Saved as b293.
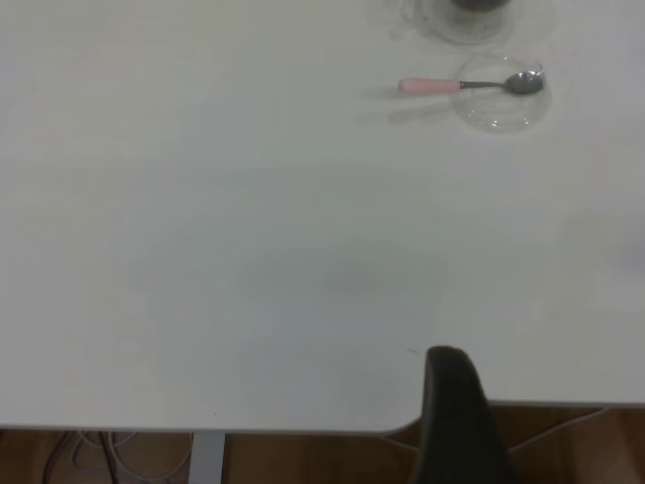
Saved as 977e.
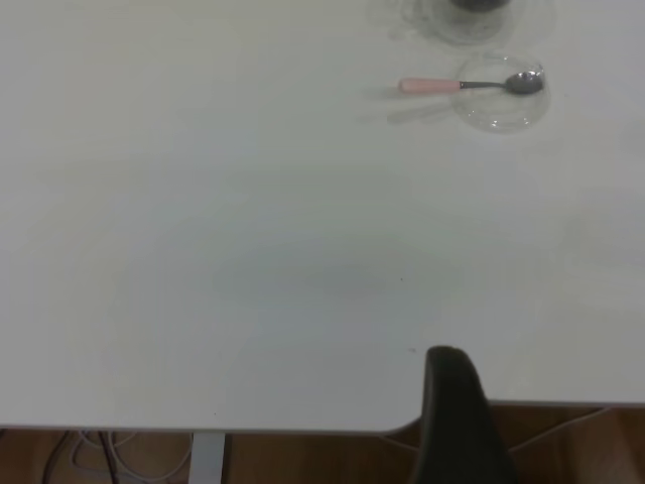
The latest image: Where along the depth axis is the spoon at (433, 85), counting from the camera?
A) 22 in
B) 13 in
A
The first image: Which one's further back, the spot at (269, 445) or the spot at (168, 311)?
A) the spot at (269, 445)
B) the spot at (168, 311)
A
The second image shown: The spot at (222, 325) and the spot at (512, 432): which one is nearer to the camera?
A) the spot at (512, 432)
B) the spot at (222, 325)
B
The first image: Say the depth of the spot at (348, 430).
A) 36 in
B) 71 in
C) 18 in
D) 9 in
C
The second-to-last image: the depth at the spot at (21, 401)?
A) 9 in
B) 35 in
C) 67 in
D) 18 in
D
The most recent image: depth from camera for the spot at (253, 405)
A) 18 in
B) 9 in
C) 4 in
A
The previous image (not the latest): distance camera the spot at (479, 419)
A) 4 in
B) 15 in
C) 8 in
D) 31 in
A
